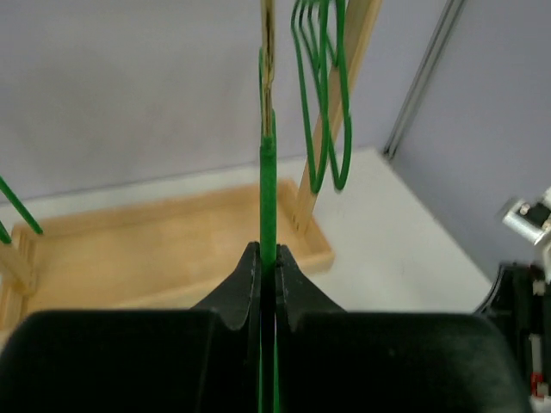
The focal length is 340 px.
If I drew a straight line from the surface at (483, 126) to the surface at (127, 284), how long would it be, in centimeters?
82.2 centimeters.

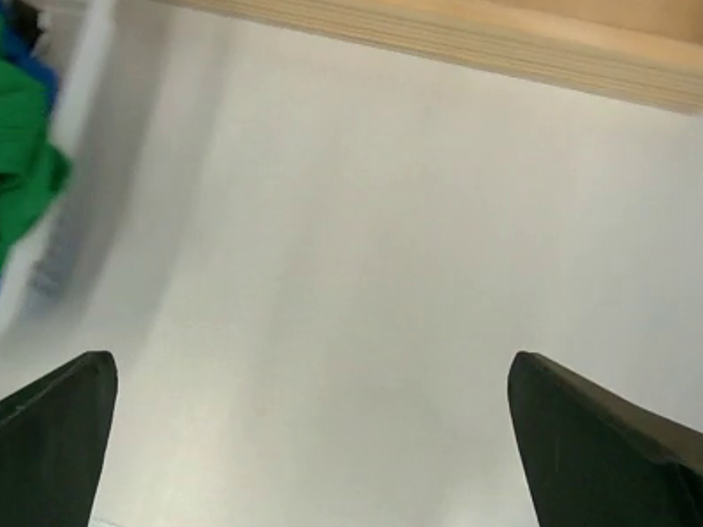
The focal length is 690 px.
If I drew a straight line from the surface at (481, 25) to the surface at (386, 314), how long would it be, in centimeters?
18.3 centimeters.

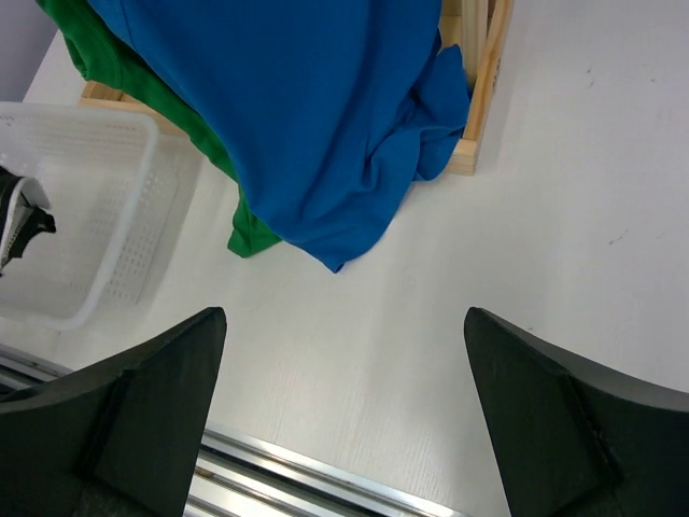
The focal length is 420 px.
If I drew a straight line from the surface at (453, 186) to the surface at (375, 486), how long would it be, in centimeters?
33.1 centimeters.

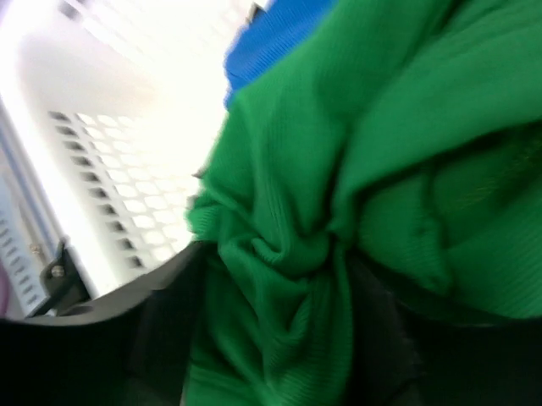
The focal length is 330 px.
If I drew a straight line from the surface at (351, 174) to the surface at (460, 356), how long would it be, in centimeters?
5.4 centimeters.

